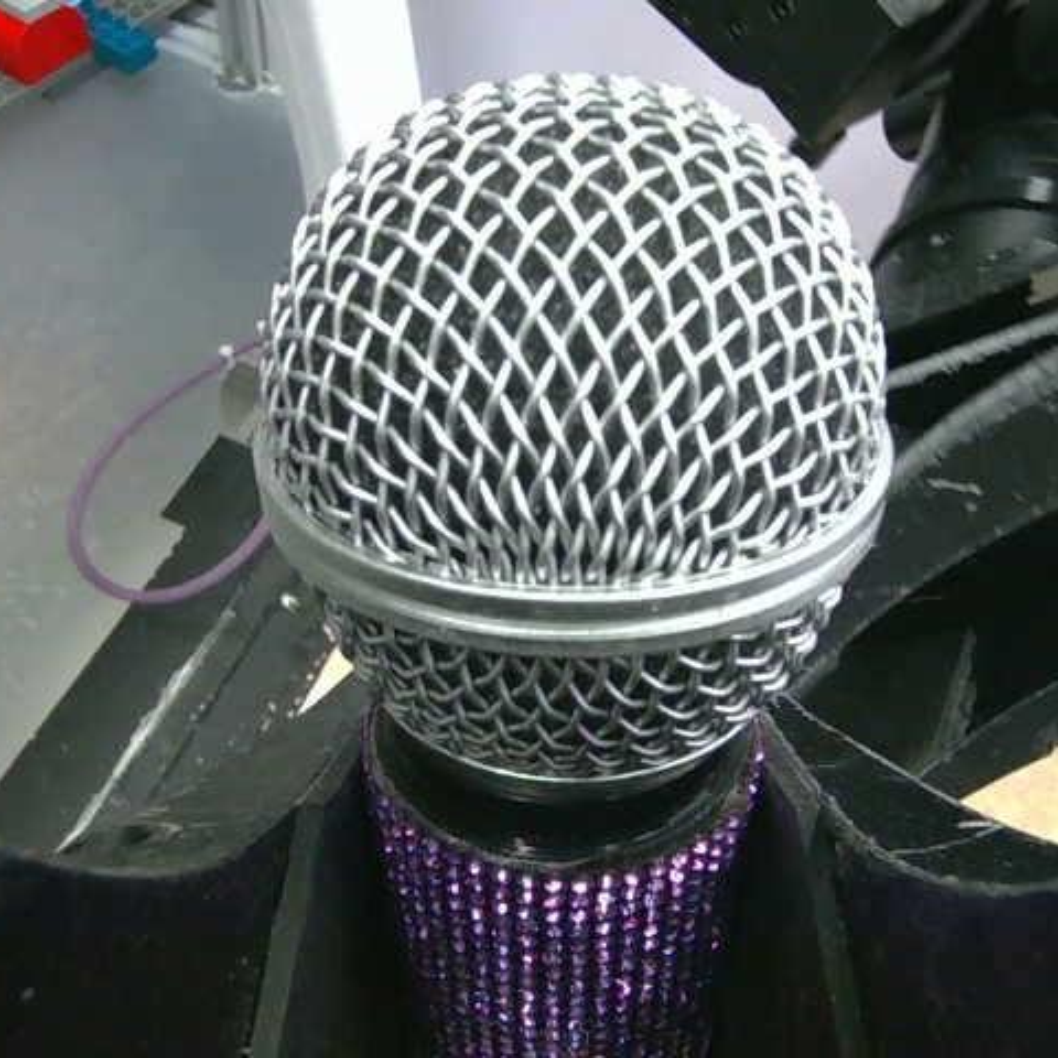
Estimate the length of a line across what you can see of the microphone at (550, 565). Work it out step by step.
Actual size ≈ 4.4 cm
Opposite edges: (293, 563), (852, 568)
Apparent size = √((852 - 293)² + (568 - 563)²) = 559 px
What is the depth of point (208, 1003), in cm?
6.1
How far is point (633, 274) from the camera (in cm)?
6.5
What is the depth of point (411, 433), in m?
0.067
